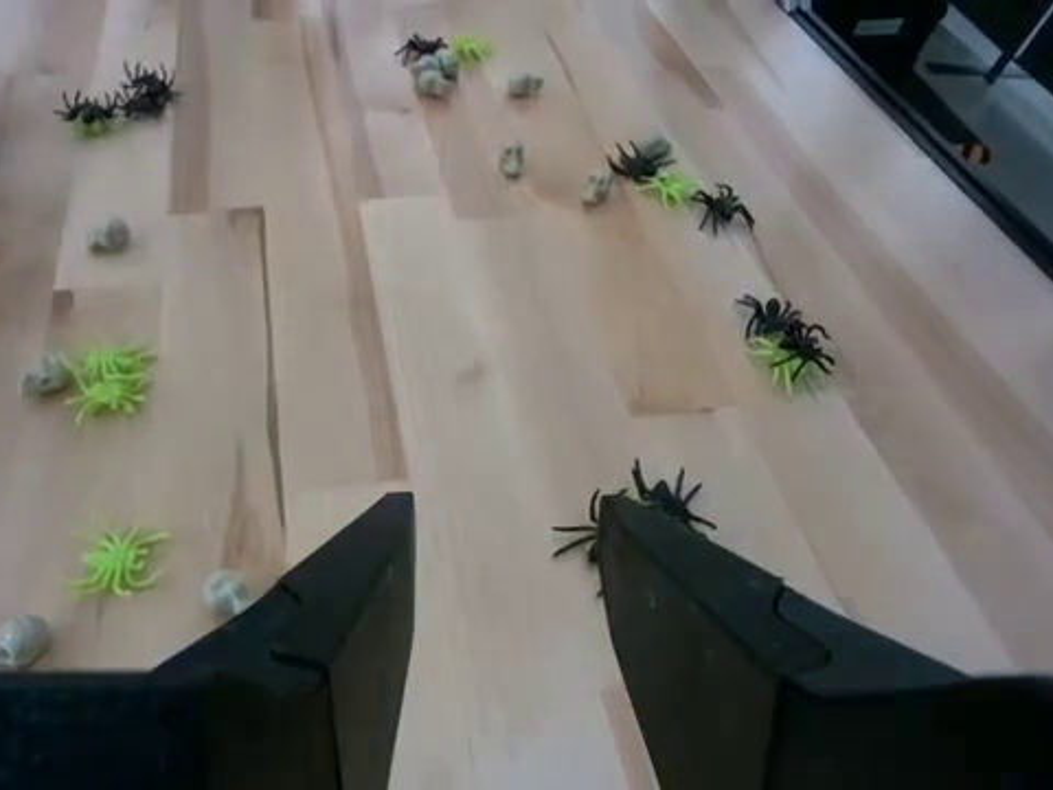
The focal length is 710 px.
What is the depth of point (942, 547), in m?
0.244
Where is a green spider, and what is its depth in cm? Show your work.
Location: (119, 556)
Edge pixels: (113, 594), (127, 529)
Apparent span = sqrt((127 - 113)**2 + (594 - 529)**2) = 66 px
Physical span ~ 2.1 cm
Distance = focal length * physical span / apparent span = 710 * 2.1 / 66 = 22.6 cm
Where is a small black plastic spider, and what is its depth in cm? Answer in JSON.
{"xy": [725, 207], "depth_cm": 34.7}
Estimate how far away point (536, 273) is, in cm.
31.5
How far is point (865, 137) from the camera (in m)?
0.398
